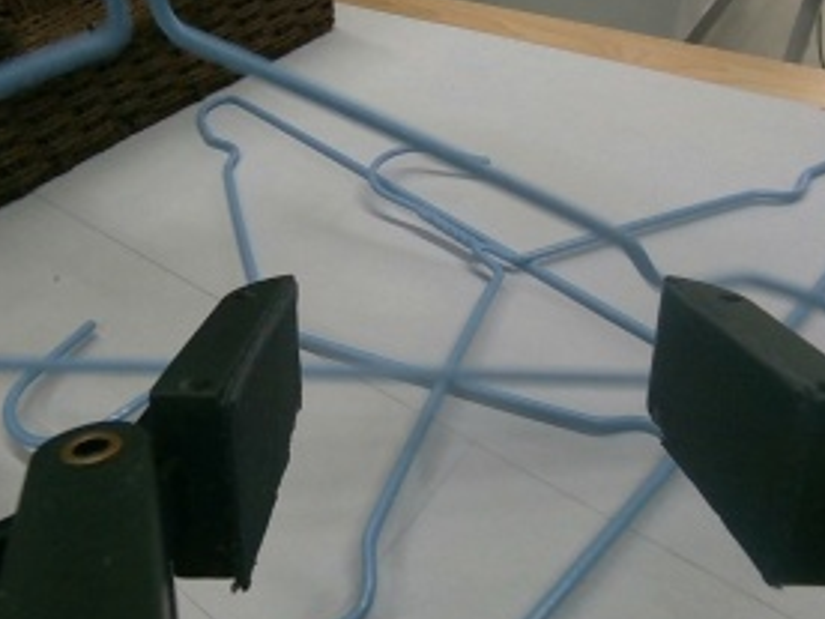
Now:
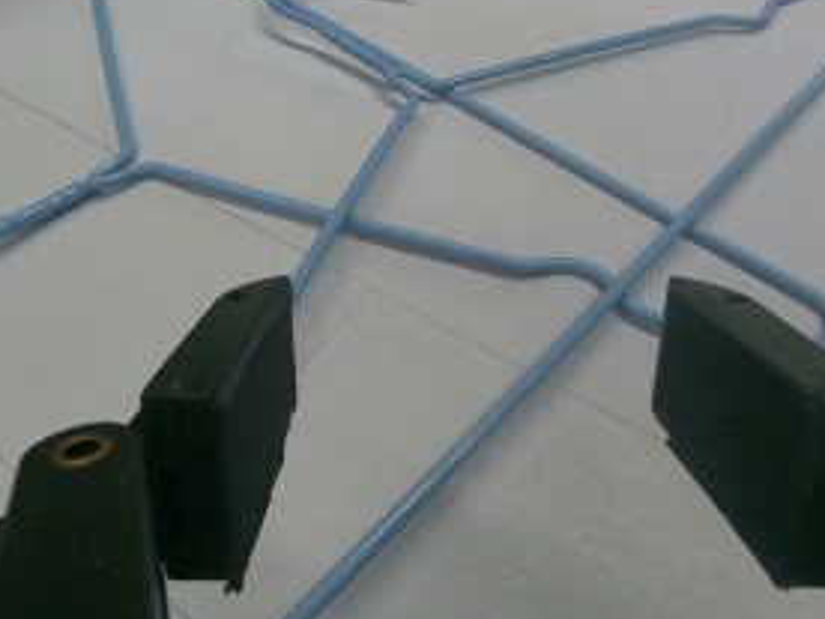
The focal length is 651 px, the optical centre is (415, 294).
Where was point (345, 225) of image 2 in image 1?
[449, 386]
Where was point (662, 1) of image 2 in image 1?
[706, 176]
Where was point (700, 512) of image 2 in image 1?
out of view
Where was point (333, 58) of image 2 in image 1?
[427, 233]
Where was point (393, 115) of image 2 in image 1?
[483, 285]
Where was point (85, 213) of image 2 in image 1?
hidden
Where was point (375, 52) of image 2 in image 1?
[462, 228]
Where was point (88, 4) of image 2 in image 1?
[221, 186]
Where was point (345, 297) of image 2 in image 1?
[452, 450]
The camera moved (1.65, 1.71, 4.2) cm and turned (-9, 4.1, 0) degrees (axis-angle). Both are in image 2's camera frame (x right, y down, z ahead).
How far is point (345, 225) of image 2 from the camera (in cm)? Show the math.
Same point in image 1: (449, 386)
Lens distortion: small
With the camera's turn undone = (449, 386) rotated by (9, -4.1, 0) degrees = (402, 283)
Parallax in y = 283 - 225 = 58 px
Pixels from centre = 283 - 294 = -11 px
Depth = (focal length · move down - pixels from centre · move ahead) / parallax = (651 · 1.71 - (-11) · 4.2) / 58 = (1113.21 - (-46.2)) / 58 = 1159.41 / 58 = 20.0 cm
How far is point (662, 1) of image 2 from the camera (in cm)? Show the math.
Same point in image 1: (706, 176)
Lens distortion: small
With the camera's turn undone = (706, 176) rotated by (9, -4.1, 0) degrees = (662, 72)
Parallax in y = 72 - 1 = 71 px
Pixels from centre = 72 - 294 = -222 px
Depth = (focal length · move down - pixels from centre · move ahead) / parallax = (651 · 1.71 - (-222) · 4.2) / 71 = (1113.21 - (-932.4)) / 71 = 2045.61 / 71 = 28.8 cm
